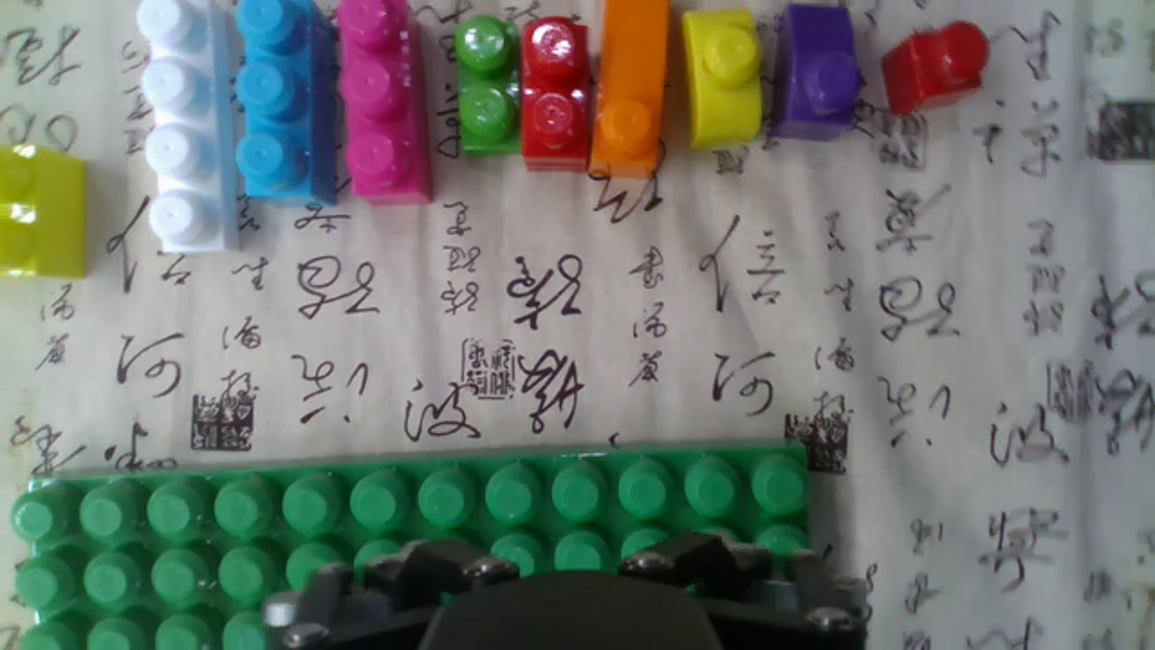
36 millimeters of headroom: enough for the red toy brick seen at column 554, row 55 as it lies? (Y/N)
N

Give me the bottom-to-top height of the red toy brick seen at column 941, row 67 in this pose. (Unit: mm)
48 millimeters

